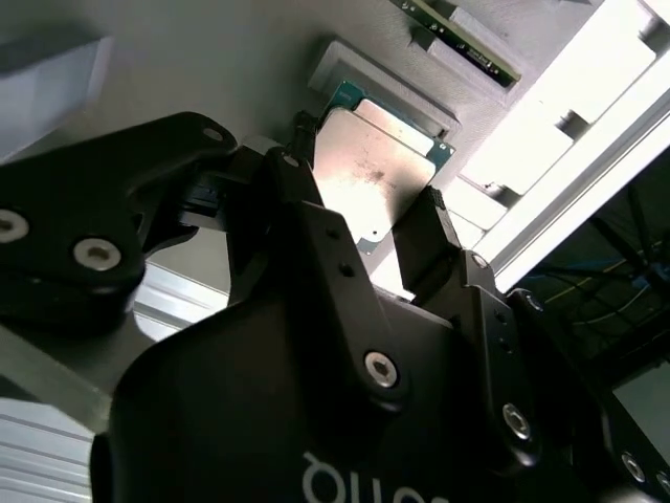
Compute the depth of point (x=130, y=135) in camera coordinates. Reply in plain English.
Somewhere near 0.090 m.
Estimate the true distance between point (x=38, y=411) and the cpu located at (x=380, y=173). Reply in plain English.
That's roughly 0.304 m.
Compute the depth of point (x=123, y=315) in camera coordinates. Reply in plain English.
Roughly 0.066 m.
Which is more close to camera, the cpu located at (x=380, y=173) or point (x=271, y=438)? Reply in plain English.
The closer one is point (x=271, y=438).
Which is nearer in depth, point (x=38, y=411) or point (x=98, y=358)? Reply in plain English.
Point (x=98, y=358) is closest.
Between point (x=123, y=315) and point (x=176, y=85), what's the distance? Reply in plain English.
About 0.119 m apart.
